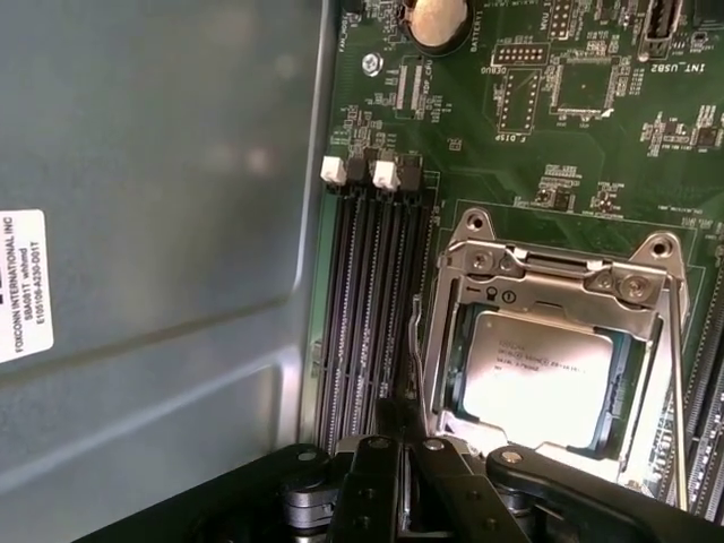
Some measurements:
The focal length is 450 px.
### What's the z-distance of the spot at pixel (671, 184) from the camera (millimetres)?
The spot at pixel (671, 184) sits about 129 mm away.

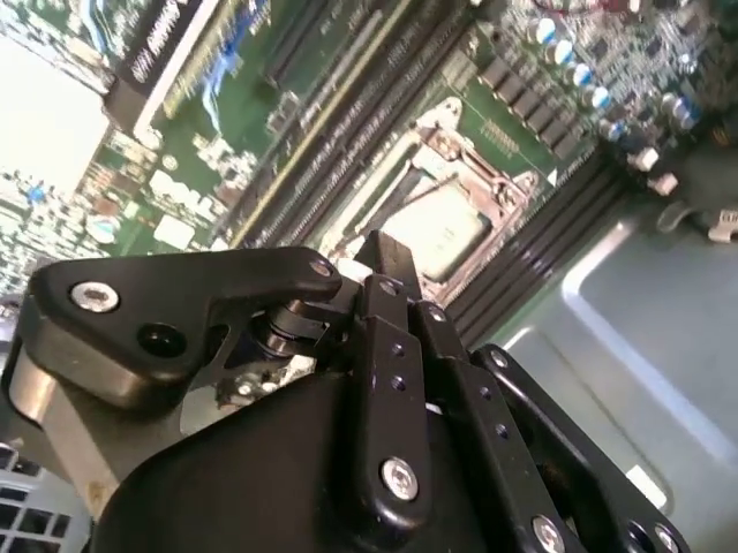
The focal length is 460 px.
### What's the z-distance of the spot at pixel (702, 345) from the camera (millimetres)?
The spot at pixel (702, 345) sits about 192 mm away.

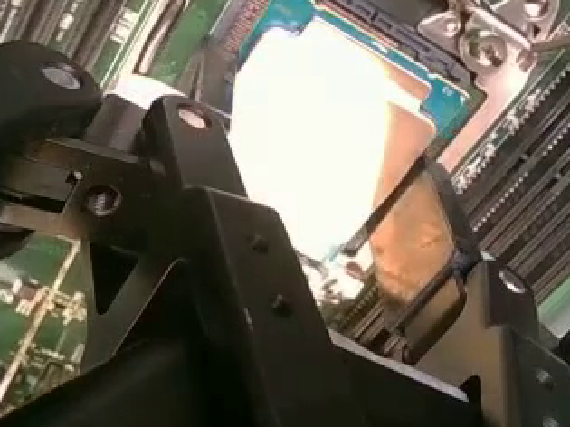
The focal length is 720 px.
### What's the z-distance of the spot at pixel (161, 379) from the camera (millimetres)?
The spot at pixel (161, 379) sits about 74 mm away.

